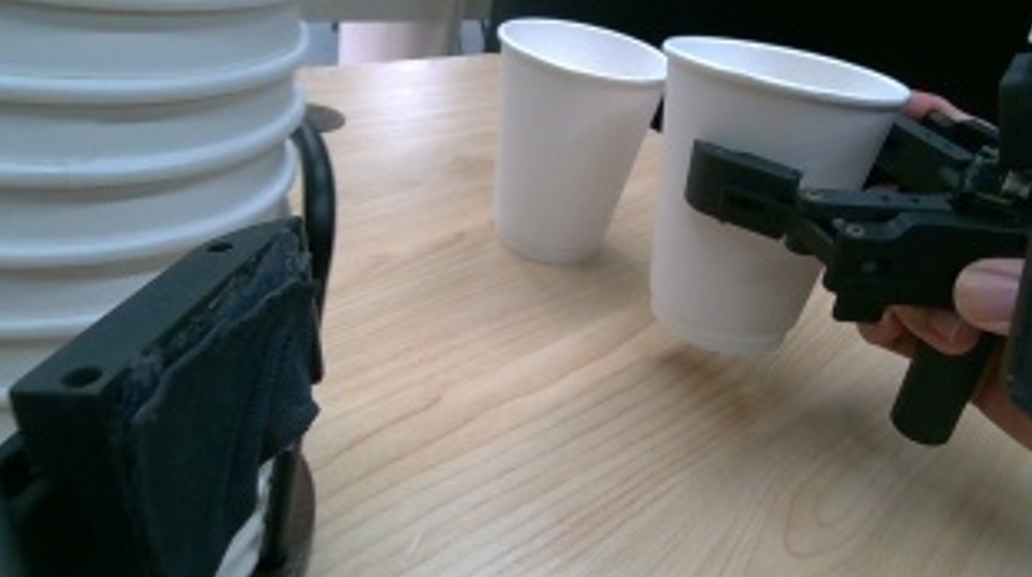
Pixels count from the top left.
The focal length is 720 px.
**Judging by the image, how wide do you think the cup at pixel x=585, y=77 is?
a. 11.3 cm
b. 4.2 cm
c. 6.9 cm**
c

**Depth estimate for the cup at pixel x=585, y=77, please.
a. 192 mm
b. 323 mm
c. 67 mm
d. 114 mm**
b

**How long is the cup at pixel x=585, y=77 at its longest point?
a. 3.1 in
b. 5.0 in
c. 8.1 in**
b

